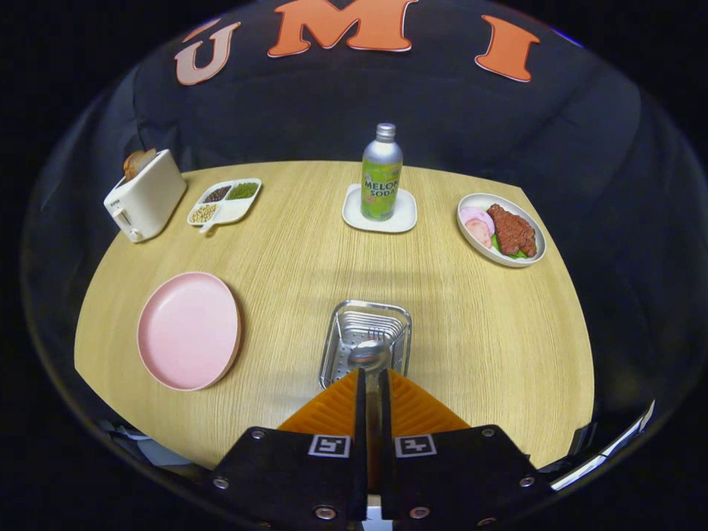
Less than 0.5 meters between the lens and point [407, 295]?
yes

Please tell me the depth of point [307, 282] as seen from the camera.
~0.362 meters

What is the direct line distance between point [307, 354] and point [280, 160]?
~0.665 meters

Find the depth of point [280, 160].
~0.676 meters

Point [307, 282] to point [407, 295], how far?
~0.150 meters

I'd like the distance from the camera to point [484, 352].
~0.280 meters

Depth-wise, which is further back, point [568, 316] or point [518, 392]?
point [568, 316]

